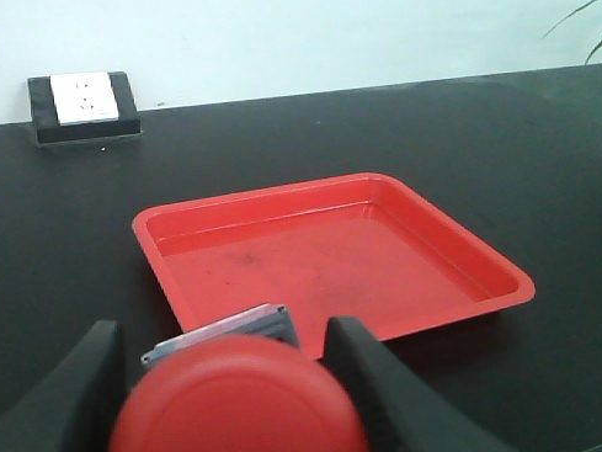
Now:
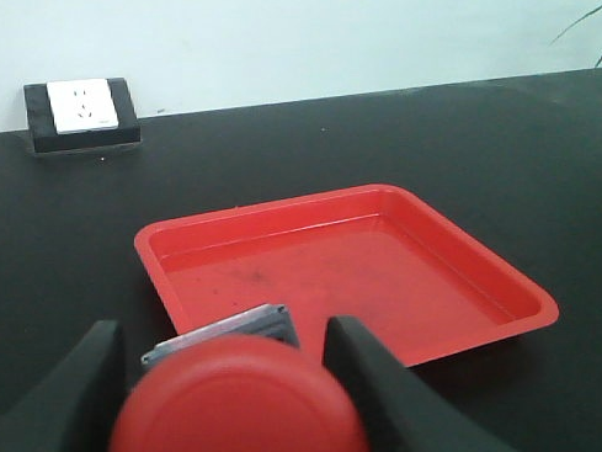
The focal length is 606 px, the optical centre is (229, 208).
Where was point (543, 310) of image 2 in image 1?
[520, 289]
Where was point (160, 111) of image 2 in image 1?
[160, 104]
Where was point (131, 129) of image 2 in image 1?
[131, 121]
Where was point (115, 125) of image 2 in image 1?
[115, 116]
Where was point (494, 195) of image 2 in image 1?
[480, 184]
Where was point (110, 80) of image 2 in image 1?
[111, 74]
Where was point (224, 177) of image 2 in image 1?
[221, 167]
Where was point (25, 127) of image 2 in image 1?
[29, 119]
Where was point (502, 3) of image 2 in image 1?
[494, 0]
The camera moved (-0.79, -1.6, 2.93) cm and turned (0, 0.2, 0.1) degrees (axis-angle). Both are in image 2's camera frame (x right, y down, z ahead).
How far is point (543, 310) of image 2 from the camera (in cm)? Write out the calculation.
In image 1: (520, 289)
Lens distortion: small
Corrected for the turn = (520, 289) rotated by (0, -0.2, -0.1) degrees = (518, 288)
Shift in x = 518 - 543 = -25 px
Pixels from centre = 518 - 229 = 289 px
Depth = (focal length · move right - pixels from centre · move ahead) / shift = (606 · (-0.79) - 289 · 2.93) / (-25) = (-478.74 - 846.77) / (-25) = -1325.51 / (-25) = 53.0 cm
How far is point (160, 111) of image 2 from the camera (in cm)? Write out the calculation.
In image 1: (160, 104)
Lens distortion: small
Corrected for the turn = (160, 104) rotated by (0, -0.2, -0.1) degrees = (158, 104)
Shift in y = 104 - 111 = -7 px, too small to triangulate
Estimated depth ≈ 97.6 cm
